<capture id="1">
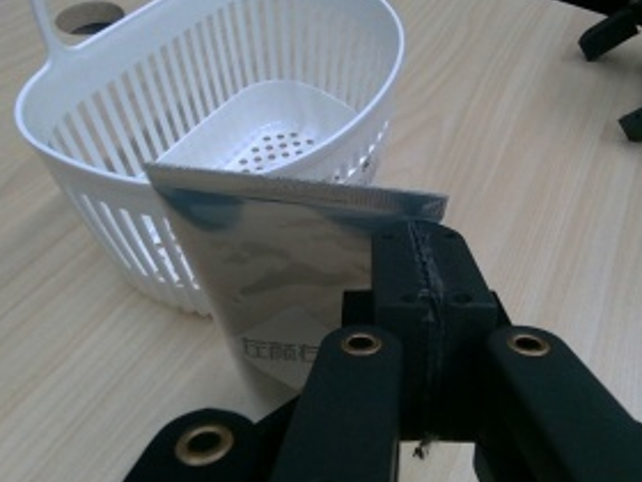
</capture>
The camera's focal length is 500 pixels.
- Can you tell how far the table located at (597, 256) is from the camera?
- 264 mm
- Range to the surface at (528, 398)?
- 60 mm
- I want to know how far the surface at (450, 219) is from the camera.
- 281 mm
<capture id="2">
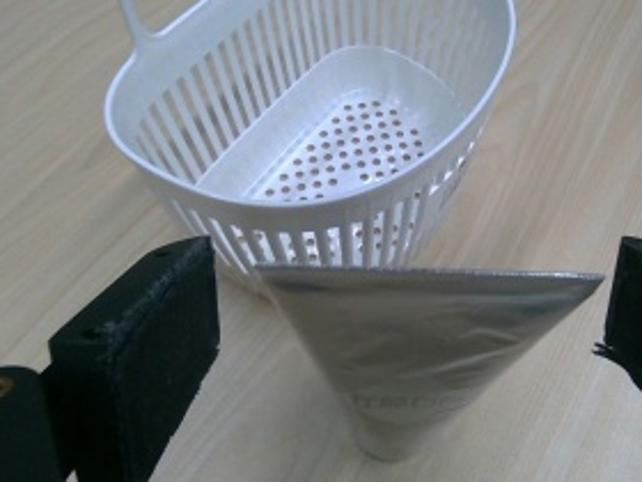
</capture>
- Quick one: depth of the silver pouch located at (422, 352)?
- 104 mm
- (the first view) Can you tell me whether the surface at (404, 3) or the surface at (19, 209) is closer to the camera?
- The surface at (19, 209)
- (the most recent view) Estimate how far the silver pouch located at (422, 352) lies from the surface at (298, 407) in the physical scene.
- 128 mm
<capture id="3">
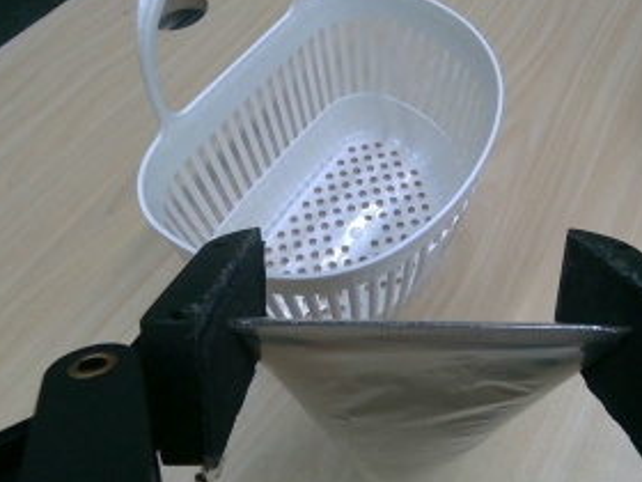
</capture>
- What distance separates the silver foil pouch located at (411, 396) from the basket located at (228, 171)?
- 184 mm
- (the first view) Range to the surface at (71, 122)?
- 207 mm
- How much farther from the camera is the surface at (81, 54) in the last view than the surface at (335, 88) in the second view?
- 94 mm
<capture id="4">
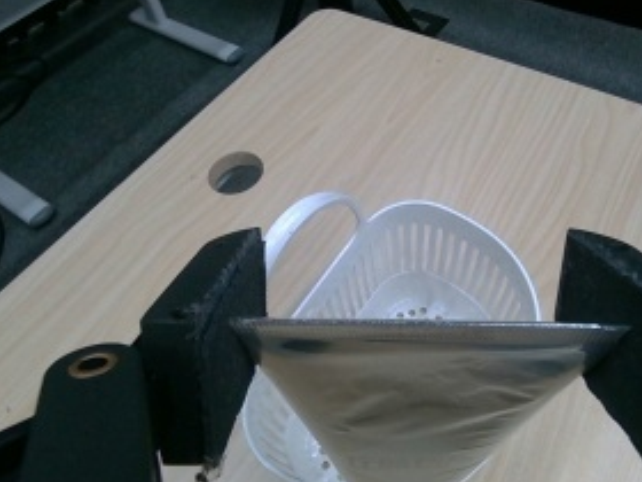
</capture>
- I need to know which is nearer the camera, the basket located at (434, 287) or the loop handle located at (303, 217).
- The loop handle
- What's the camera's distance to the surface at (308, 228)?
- 407 mm
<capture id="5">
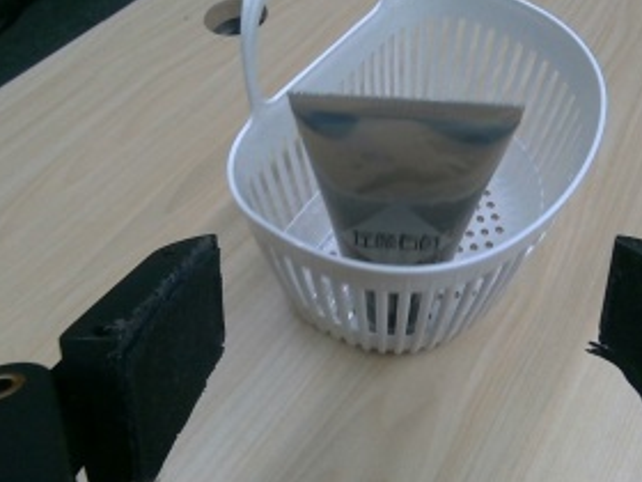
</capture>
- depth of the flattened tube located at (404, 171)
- 147 mm
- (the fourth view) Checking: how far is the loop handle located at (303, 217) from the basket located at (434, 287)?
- 153 mm
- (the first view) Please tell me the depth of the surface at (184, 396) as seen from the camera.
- 223 mm
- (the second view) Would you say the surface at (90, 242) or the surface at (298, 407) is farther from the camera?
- The surface at (90, 242)
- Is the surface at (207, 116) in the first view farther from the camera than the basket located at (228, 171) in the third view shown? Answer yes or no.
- Yes
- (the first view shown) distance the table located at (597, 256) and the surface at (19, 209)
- 318 mm
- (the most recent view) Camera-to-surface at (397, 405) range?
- 230 mm
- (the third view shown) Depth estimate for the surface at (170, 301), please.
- 75 mm
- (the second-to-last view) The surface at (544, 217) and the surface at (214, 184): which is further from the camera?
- The surface at (214, 184)
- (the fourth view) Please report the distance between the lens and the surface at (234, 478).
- 312 mm
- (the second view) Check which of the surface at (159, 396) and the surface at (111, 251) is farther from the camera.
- The surface at (111, 251)
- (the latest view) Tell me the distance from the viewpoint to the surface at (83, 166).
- 326 mm
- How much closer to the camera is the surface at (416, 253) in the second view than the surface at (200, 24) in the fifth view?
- 160 mm
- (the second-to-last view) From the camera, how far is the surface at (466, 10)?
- 1523 mm
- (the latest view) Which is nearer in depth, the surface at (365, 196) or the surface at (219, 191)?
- The surface at (365, 196)
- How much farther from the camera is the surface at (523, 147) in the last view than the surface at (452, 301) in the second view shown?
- 167 mm
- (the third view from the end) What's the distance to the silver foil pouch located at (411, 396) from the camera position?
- 80 mm
